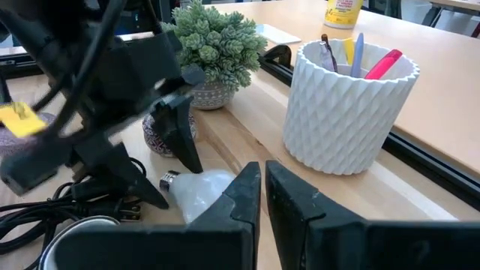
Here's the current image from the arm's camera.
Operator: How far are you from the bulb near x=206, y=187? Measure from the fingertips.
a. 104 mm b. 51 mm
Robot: a
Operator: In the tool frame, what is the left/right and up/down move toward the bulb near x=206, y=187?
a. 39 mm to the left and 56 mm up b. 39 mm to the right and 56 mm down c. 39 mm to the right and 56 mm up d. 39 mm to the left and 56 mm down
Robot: d
